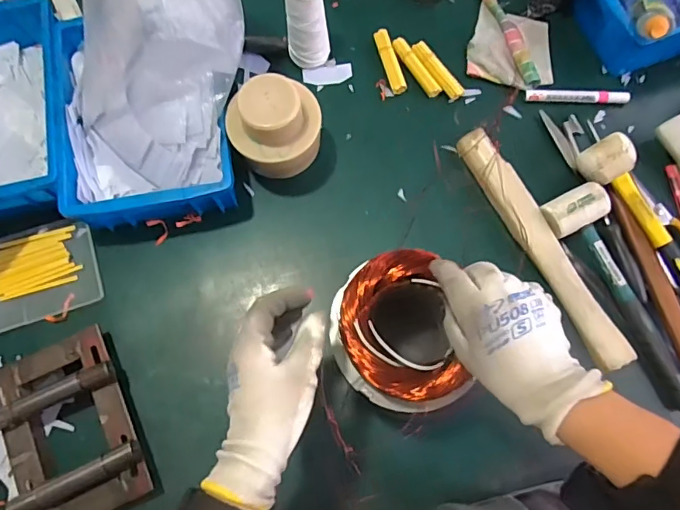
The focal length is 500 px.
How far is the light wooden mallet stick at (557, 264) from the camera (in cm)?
62.2
